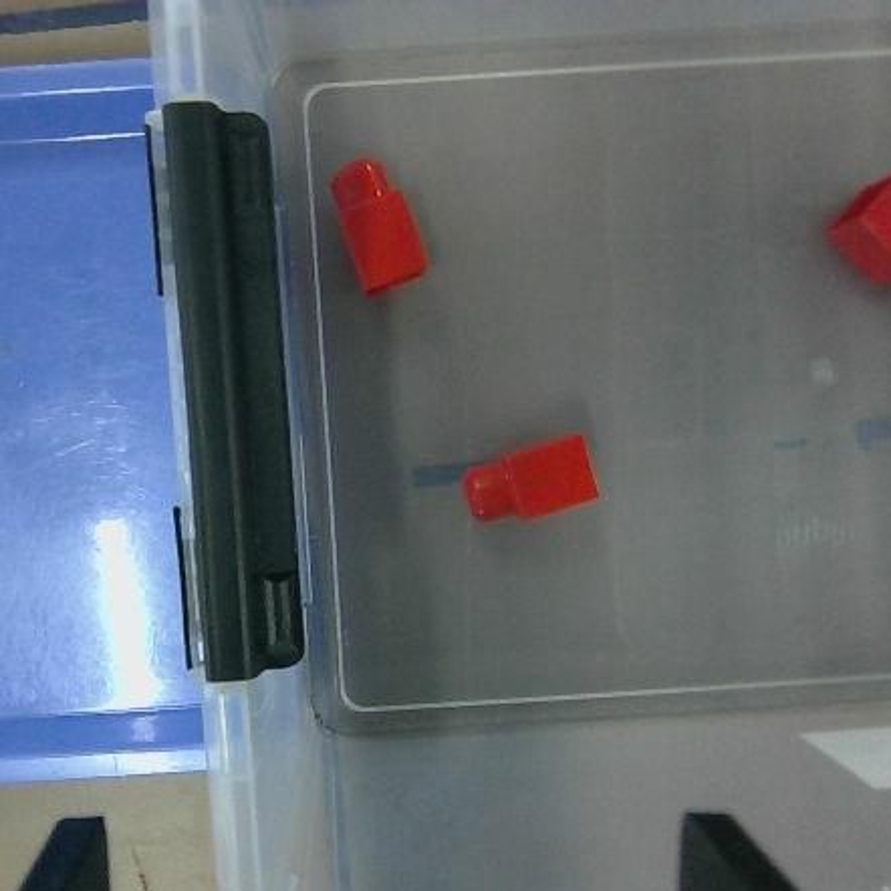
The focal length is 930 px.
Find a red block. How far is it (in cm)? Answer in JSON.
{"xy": [545, 478], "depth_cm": 42.0}
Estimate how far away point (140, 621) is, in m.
0.467
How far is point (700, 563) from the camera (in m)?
0.464
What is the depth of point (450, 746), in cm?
45.2
